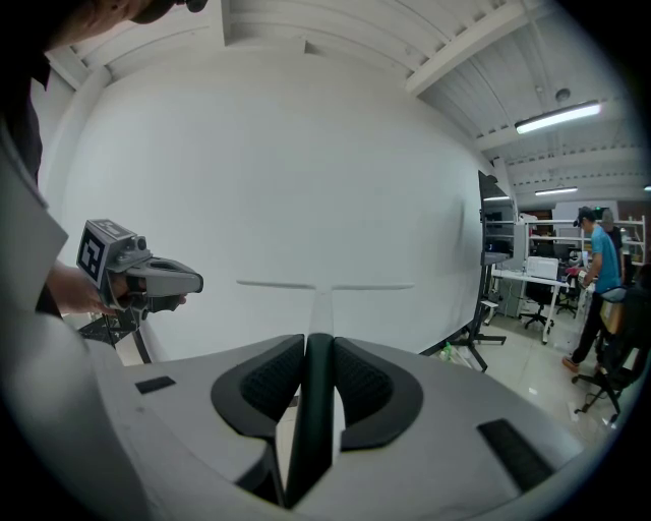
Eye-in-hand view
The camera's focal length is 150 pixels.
Query: Check which of the spot at (205, 211) and the white wall near (304, 153) is farther from the camera.
[A] the white wall near (304, 153)
[B] the spot at (205, 211)
Result: [A] the white wall near (304, 153)
Query: For this image, determine the depth of the spot at (450, 139).
[A] 20.4 inches
[B] 44.6 inches
Result: [B] 44.6 inches
Query: Which of the spot at (424, 253) or the spot at (356, 123) is the shorter distance from the camera?
[A] the spot at (356, 123)
[B] the spot at (424, 253)
Result: [A] the spot at (356, 123)
Query: How far is the spot at (386, 279) from me, looking through this camera?
[A] 23.6 inches
[B] 37.7 inches
Result: [B] 37.7 inches
Query: What distance is the spot at (355, 208) from the camera at?
[A] 33.6 inches
[B] 21.9 inches
[C] 51.5 inches
Result: [A] 33.6 inches
